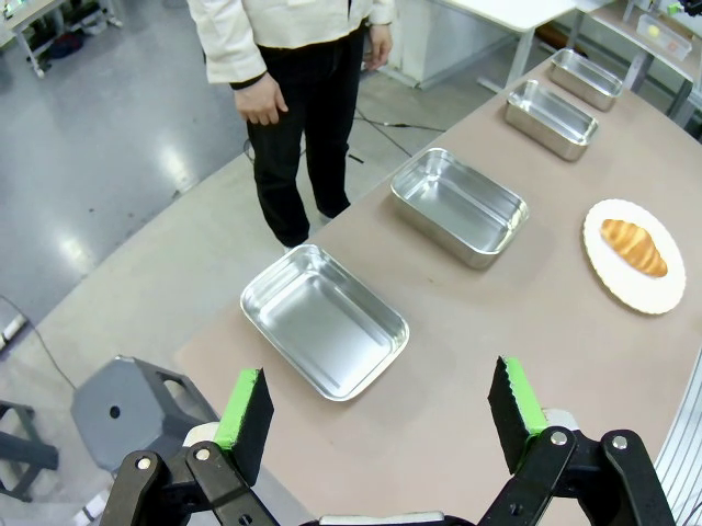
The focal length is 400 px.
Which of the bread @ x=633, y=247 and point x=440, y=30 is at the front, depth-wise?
the bread @ x=633, y=247

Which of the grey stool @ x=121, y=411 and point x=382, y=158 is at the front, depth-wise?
the grey stool @ x=121, y=411

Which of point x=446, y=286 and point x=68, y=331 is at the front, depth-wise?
point x=446, y=286

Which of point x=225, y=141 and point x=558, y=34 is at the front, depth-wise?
point x=225, y=141

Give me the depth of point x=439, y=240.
54 cm

